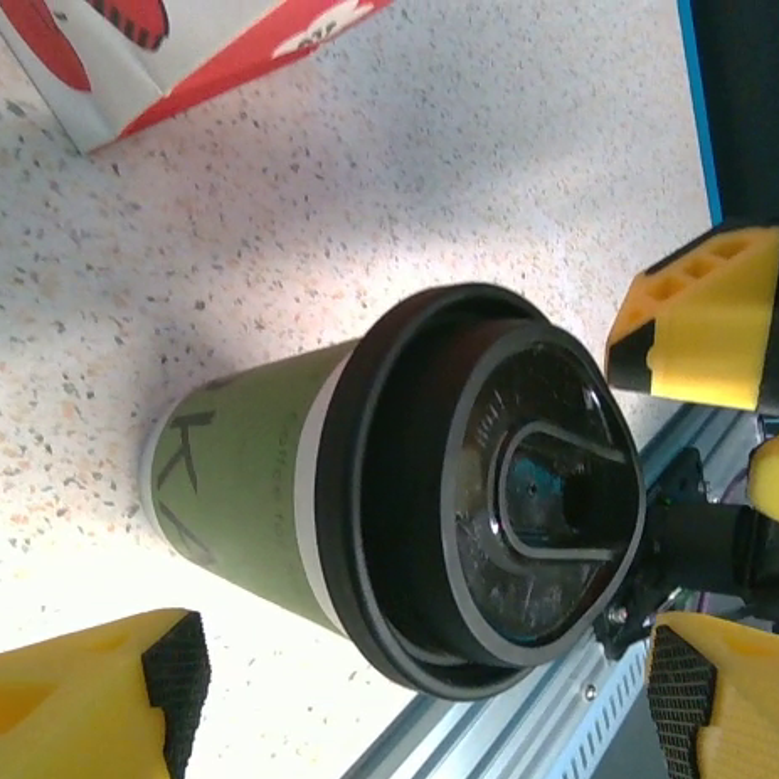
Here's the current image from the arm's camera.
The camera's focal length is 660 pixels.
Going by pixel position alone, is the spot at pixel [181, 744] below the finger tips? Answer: Yes.
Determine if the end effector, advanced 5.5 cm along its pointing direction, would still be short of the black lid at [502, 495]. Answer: No.
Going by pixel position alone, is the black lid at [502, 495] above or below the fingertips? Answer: Above.
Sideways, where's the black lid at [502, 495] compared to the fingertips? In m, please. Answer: Right by 0.015 m.
